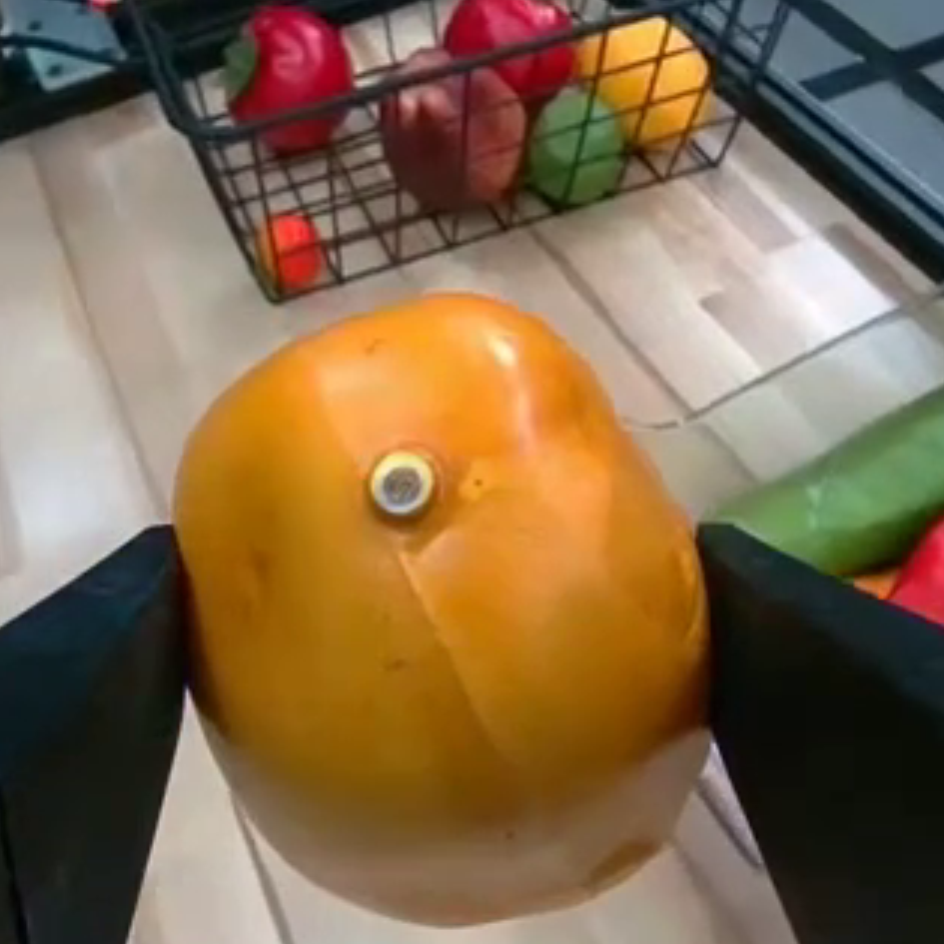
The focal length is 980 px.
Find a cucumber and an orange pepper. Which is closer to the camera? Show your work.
Cucumber: at (903, 466), depth ~ 32.6 cm
Orange pepper: at (436, 585), depth ~ 8.0 cm
Compare the depths: 8.0 < 32.6
Closer: orange pepper
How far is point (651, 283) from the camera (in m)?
0.45
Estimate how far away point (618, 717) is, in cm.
8.3
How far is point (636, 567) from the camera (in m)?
0.09
